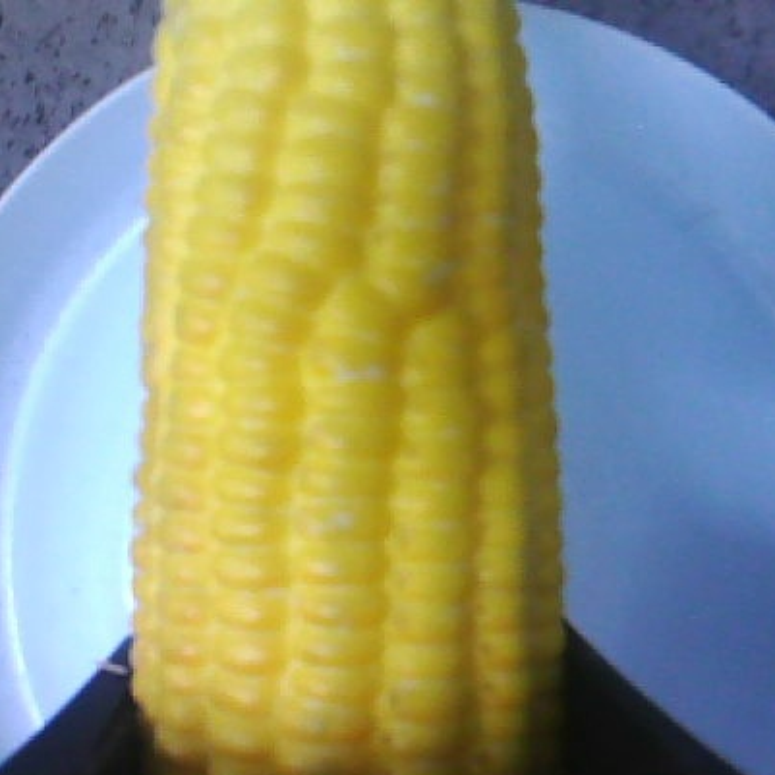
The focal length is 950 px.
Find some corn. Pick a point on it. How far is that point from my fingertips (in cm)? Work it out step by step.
Where the fingertips would meet: at (356, 702), depth ≈ 11.7 cm
Corn: at (348, 542), depth ≈ 8.4 cm
Ahead = object depth - fingertip depth = 8.4 - 11.7 = -3.3 cm
Right of the fingertips ≈ -0.2 cm
Down from the fingertips ≈ -2.3 cm
Straight-line distance = √(ahead² + right² + down²) = √((-3.3)² + (-0.2)² + (-2.3)²) = 4.0 cm
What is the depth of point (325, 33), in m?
0.086
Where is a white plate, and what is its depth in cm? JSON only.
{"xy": [756, 387], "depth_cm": 15.9}
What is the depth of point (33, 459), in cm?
19.1
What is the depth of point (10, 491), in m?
0.191
